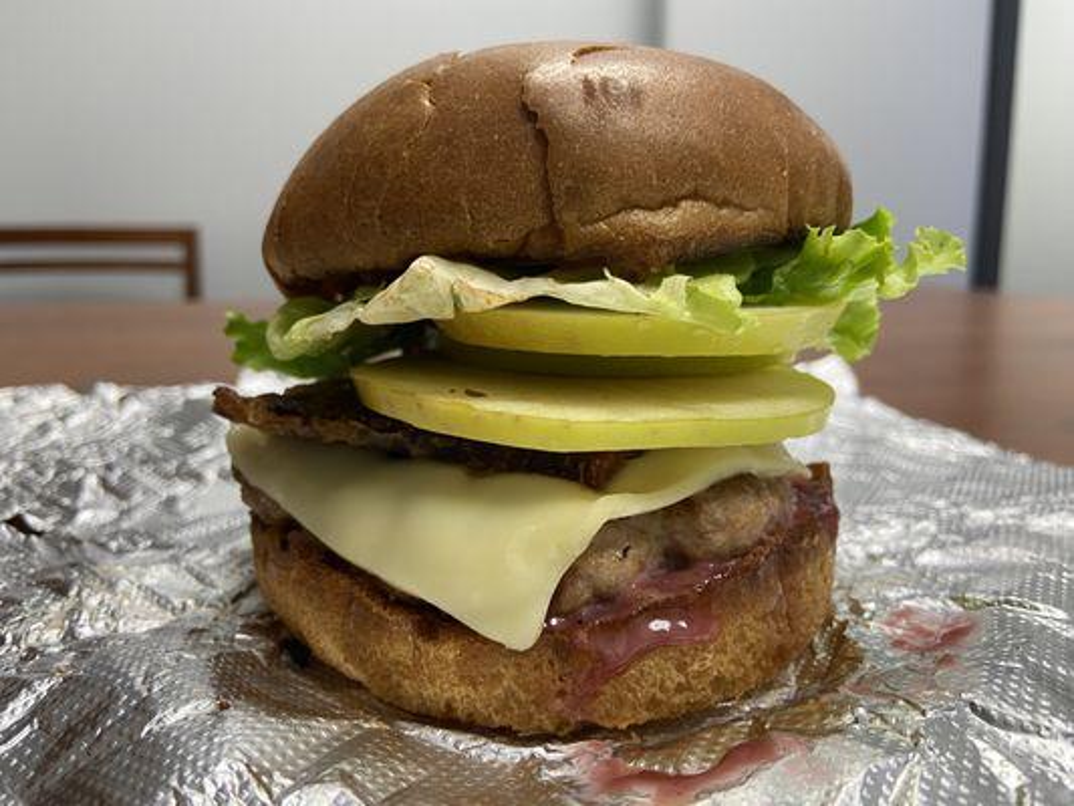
Roughly how far is the bottom bun at (x=555, y=663) from the spot at (x=609, y=436) in the actual scene (m)?
Answer: 0.041
how far apart the burger at (x=555, y=387) and the white cheese slice at (x=470, y=518)
In m, please.
Answer: 0.027
Find the depth of the toasted top bun at (x=555, y=168). In m, please.
Answer: 0.284
